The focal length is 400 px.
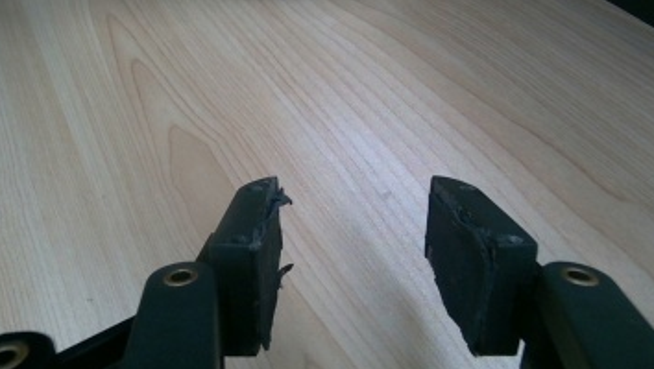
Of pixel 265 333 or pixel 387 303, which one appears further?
pixel 387 303

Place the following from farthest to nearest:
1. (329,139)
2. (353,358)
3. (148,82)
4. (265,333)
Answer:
1. (148,82)
2. (329,139)
3. (353,358)
4. (265,333)

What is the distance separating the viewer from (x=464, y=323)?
0.270 ft

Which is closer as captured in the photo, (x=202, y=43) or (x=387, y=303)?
(x=387, y=303)

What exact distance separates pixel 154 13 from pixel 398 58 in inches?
5.95

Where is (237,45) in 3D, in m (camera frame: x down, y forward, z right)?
(-0.075, 0.216, -0.048)

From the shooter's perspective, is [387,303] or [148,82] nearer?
[387,303]

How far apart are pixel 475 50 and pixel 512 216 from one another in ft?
0.28

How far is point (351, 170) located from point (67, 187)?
0.14 meters

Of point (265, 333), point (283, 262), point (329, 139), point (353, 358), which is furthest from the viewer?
point (329, 139)

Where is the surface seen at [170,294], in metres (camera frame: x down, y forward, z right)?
(0.019, 0.067, -0.027)

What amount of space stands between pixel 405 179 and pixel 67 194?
15.8 cm

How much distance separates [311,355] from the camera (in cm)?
13.9

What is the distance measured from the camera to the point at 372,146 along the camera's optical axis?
17.4 centimetres

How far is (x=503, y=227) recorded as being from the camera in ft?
0.25

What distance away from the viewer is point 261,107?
0.19 m

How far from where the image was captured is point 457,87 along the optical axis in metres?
0.18

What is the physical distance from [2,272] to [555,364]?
212 millimetres

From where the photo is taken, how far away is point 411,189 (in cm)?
16.2

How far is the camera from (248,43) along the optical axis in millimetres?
215

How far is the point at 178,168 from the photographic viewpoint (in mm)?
185

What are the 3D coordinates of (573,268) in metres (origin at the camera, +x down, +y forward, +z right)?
(0.015, 0.070, 0.043)

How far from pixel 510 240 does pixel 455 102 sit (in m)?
0.12
